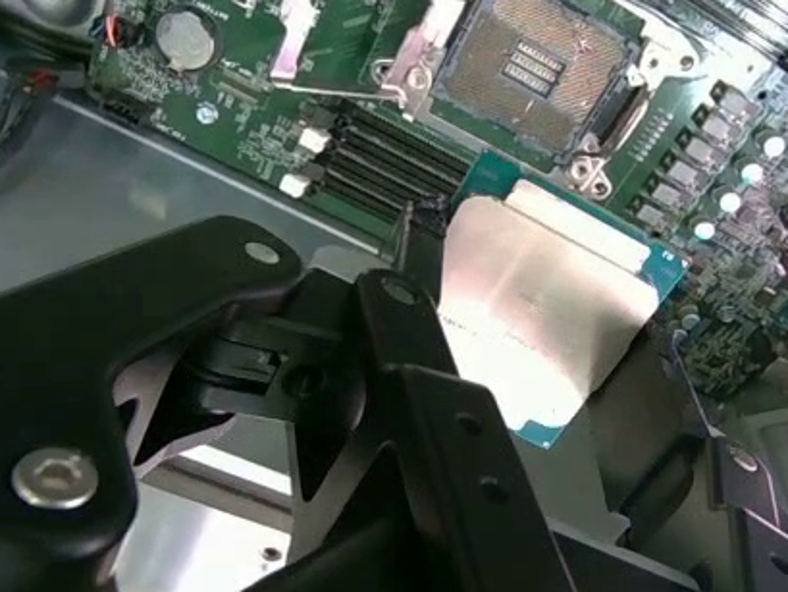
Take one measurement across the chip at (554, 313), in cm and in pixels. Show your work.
Physical size: about 4.3 cm
Opposite edges: (445, 239), (619, 358)
Size in pixels = sqrt((619 - 445)^2 + (358 - 239)^2) = 211 px
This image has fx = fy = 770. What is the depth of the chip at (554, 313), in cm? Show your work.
Depth = focal length * physical size / size in pixels = 770 * 4.3 / 211 = 15.7 cm
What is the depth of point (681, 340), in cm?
33.7
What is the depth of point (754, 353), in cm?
34.5
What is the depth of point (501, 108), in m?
0.282
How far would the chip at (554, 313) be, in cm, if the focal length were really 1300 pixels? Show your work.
Depth = focal length * physical size / size in pixels = 1300 * 4.3 / 211 = 26.5 cm
